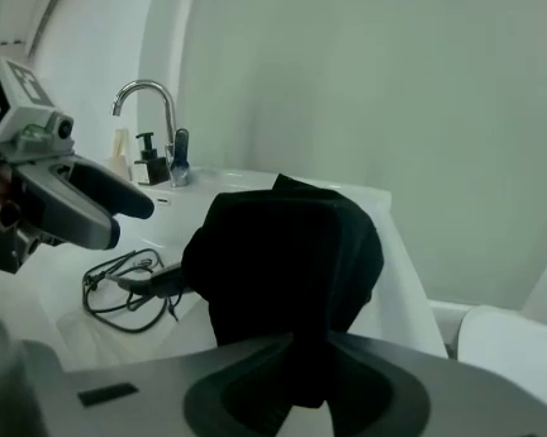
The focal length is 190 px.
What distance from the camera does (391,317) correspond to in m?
0.137

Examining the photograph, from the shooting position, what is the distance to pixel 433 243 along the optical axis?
0.464 metres

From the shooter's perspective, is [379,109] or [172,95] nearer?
[379,109]

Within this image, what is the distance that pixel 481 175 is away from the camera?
34.3 centimetres

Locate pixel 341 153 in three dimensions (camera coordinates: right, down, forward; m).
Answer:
(0.184, -0.184, 0.503)

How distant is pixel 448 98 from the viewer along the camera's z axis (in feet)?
1.079

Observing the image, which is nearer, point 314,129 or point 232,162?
point 314,129

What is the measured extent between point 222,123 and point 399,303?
683 millimetres

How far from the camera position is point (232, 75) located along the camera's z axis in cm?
54.8

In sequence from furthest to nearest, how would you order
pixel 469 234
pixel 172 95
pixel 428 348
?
pixel 172 95 > pixel 469 234 > pixel 428 348

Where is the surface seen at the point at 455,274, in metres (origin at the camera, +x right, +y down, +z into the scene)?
(0.610, 0.182, 0.454)

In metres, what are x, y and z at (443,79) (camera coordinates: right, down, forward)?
(0.416, -0.380, 0.318)

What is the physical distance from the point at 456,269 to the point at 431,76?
599 millimetres

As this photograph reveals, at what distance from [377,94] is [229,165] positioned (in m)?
0.501

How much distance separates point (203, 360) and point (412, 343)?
14.2cm

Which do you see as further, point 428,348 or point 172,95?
point 172,95

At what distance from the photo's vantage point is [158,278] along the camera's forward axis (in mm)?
175

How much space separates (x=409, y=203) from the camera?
0.464 meters

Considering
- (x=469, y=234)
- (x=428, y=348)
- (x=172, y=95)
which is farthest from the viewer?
(x=172, y=95)

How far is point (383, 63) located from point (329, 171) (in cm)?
33.2

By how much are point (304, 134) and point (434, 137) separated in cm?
36.2

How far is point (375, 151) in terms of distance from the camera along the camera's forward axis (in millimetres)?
462

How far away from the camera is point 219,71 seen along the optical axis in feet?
1.834
